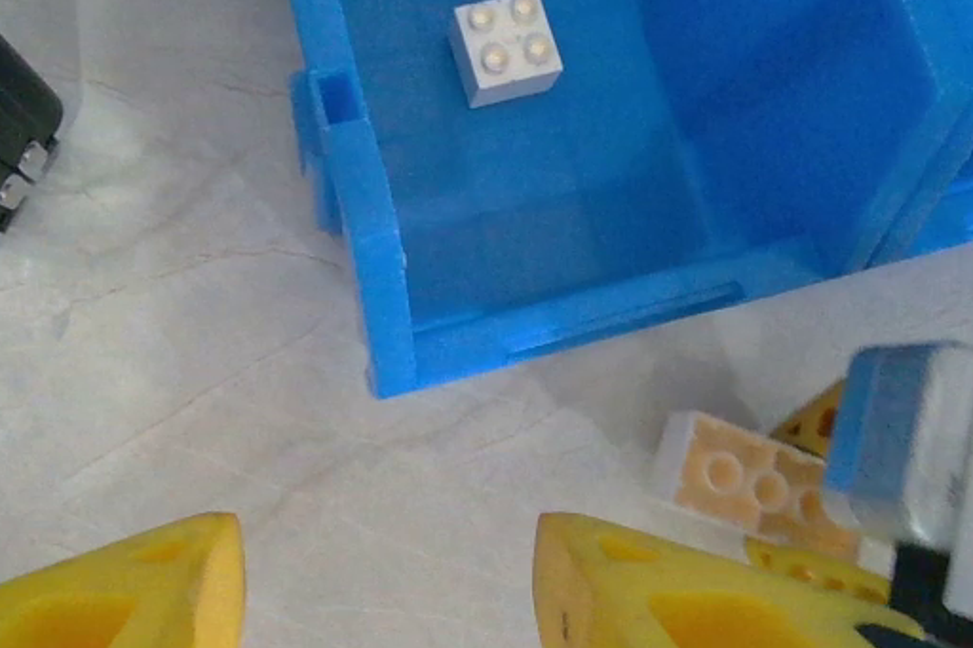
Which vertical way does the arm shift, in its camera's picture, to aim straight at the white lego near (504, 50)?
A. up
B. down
A
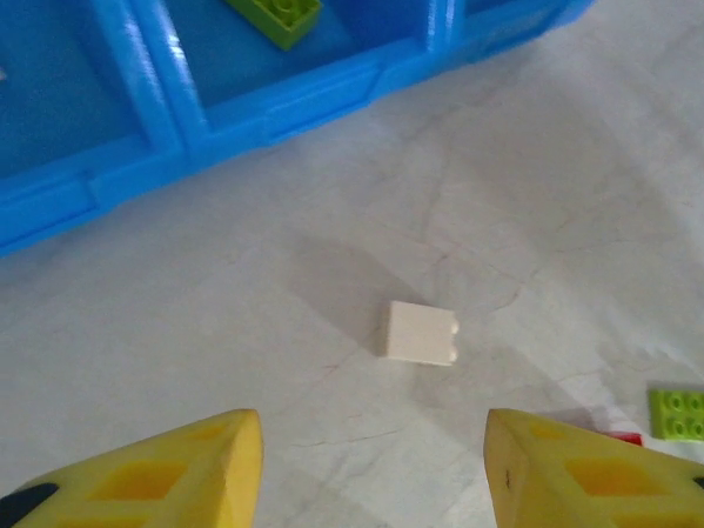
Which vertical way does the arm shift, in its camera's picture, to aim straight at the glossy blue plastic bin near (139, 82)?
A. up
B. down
A
